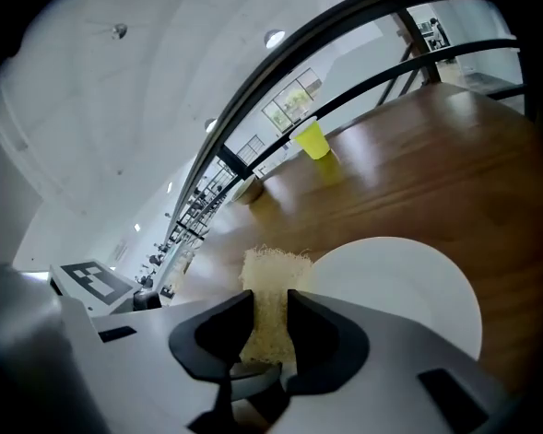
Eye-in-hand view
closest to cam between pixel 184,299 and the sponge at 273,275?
the sponge at 273,275

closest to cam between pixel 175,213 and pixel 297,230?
pixel 297,230

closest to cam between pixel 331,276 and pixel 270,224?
pixel 331,276

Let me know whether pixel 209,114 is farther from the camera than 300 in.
no

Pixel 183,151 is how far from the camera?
~157.8 in

